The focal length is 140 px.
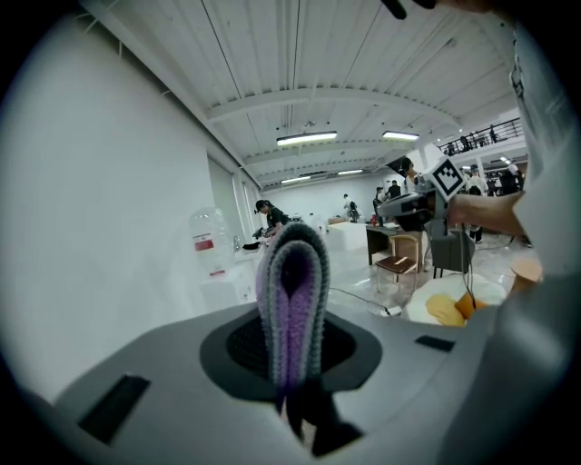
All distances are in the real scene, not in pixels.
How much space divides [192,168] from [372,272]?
2.96m

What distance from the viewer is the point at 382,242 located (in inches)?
86.89

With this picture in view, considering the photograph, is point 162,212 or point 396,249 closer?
point 162,212

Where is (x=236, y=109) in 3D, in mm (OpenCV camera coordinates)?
(-693, -1593, 1362)

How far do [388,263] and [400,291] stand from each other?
44.1cm

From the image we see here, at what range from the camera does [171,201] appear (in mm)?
955

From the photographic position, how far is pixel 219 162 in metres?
2.43

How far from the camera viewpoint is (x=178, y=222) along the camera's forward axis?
101.7 centimetres

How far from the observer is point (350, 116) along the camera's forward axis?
6.932 feet

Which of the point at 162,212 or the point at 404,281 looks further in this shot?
the point at 404,281

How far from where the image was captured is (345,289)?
1780 millimetres

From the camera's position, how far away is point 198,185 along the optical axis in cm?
141.5

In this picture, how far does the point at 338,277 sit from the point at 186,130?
3053 mm

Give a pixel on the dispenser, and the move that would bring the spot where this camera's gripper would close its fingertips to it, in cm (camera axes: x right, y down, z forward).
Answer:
(220,272), offset (-48.8, 23.5, 75.3)

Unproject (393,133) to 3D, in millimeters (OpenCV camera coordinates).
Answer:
(2341, -2198, 2240)

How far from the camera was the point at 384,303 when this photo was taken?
4.162ft

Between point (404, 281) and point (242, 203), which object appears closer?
point (404, 281)

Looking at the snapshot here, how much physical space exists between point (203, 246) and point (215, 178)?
194.9cm

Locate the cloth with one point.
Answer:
(292,304)
